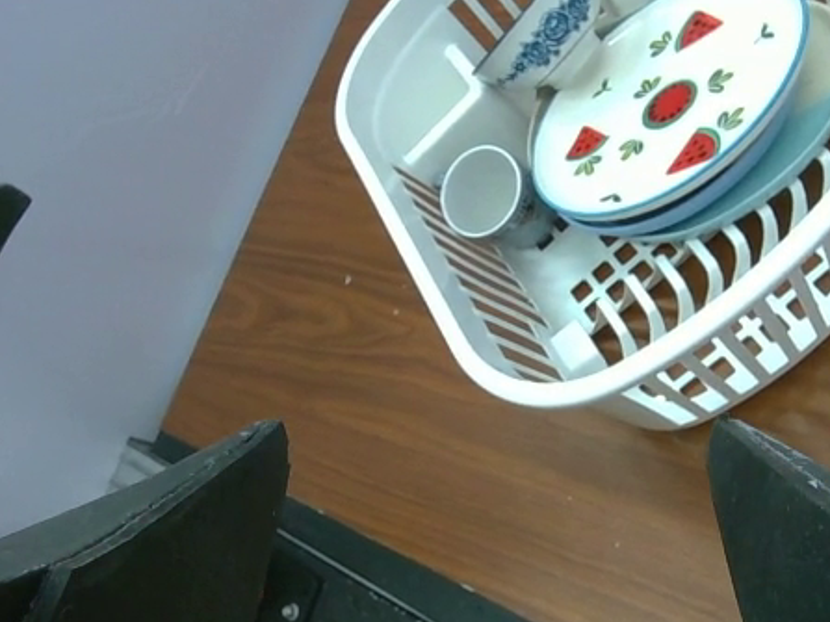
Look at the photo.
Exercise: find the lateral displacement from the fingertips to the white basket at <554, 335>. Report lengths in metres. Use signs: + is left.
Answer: -0.038
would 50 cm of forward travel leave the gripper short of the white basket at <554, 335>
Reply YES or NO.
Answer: NO.
